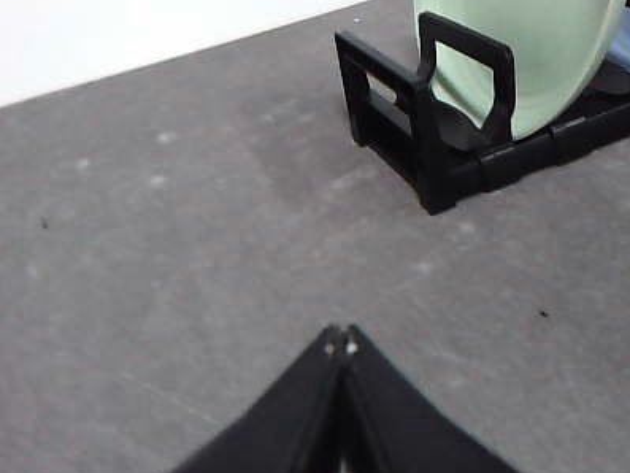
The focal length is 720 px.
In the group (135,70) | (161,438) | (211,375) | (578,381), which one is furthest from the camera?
(135,70)

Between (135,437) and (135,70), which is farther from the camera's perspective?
(135,70)

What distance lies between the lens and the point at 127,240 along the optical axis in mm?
442

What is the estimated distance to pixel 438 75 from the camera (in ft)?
1.578

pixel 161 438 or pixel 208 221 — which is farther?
pixel 208 221

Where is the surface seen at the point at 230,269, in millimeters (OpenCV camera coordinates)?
(-46, 18, 394)

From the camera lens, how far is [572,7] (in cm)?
38.2

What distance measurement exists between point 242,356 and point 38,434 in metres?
0.091

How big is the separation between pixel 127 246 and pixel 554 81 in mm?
264

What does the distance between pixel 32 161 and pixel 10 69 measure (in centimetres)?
16.5

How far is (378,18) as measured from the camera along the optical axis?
2.321 feet

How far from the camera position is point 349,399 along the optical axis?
0.106 m

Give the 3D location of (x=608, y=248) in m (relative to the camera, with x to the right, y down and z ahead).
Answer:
(0.141, 0.006, 0.344)

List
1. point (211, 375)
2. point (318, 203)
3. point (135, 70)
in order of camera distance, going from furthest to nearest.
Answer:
point (135, 70) > point (318, 203) > point (211, 375)

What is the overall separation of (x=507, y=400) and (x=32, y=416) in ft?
0.675

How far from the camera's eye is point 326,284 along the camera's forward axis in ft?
1.200

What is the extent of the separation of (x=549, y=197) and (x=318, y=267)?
0.133 metres

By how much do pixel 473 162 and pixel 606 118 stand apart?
8.8 centimetres

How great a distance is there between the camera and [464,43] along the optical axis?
0.417m

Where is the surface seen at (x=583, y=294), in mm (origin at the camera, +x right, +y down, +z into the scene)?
(120, 26, 321)

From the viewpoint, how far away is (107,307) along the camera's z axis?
38.8cm

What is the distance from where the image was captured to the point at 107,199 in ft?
1.615

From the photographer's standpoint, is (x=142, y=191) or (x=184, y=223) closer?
(x=184, y=223)
